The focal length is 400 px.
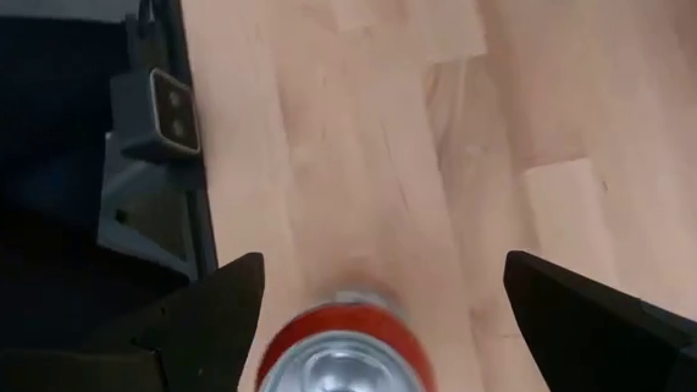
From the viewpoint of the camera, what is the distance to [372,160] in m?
0.254

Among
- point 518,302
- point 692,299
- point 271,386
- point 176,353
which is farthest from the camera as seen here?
point 692,299

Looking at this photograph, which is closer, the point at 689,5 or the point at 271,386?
the point at 271,386

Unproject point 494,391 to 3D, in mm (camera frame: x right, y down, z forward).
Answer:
(87, 116, 232)

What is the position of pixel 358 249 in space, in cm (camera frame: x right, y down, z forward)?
(0.6, 3.4, 24.8)

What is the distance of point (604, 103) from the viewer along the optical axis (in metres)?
0.247

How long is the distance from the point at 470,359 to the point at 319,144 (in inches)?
6.36

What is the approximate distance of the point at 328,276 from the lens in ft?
0.810

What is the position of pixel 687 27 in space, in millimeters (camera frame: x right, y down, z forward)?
(215, -107, 248)

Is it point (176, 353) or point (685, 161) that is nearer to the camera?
point (176, 353)

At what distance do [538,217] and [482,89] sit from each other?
3.47 inches

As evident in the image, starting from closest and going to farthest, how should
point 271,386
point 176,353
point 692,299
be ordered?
1. point 176,353
2. point 271,386
3. point 692,299

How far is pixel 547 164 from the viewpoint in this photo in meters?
0.245

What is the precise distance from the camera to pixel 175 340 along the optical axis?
64 mm

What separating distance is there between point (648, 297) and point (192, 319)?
26.6 cm

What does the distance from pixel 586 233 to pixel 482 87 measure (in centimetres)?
11.1

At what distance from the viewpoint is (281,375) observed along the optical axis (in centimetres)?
12.4

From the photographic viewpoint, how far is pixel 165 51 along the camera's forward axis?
265 millimetres

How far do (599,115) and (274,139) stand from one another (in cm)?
20.8

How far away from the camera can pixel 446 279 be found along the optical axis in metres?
0.242

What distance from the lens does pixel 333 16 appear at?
0.267 metres

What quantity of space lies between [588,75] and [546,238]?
0.109m

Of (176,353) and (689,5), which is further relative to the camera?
(689,5)
